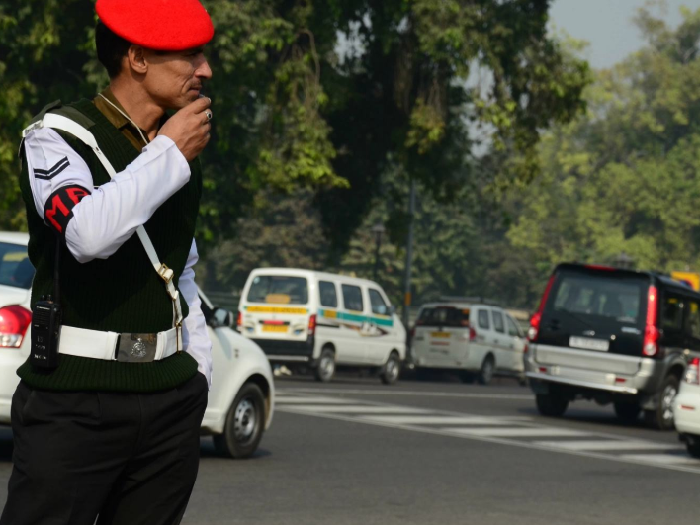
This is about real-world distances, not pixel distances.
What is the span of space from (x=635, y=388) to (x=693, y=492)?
24.2 feet

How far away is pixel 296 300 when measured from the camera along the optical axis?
25244 mm

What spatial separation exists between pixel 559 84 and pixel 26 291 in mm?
20850

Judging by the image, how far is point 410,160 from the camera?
2965 cm

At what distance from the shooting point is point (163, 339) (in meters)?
2.91

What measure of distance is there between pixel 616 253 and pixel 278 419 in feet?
216

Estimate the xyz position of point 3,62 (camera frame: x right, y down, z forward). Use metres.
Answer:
(-5.93, -3.42, 23.60)

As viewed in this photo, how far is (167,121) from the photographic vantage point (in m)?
2.86

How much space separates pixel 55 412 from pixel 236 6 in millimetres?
21684

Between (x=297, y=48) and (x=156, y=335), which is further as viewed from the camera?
(x=297, y=48)

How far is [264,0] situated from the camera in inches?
973

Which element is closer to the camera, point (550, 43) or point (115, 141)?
point (115, 141)

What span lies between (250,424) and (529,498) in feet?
8.23

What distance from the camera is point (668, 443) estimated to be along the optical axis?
1549 cm

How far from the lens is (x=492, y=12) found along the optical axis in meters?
27.5

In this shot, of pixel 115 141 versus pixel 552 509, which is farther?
pixel 552 509

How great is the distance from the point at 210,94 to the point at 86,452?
2242cm

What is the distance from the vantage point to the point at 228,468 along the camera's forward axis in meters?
10.0

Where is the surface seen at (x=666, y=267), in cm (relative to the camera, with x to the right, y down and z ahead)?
(1812, 28, 7919)

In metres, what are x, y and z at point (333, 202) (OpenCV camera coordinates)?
(-0.37, -1.38, 31.72)

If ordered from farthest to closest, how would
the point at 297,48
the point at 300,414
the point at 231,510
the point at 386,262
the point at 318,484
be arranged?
the point at 386,262, the point at 297,48, the point at 300,414, the point at 318,484, the point at 231,510

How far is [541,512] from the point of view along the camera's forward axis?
8516 millimetres

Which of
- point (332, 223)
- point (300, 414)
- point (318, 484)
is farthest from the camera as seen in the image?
point (332, 223)
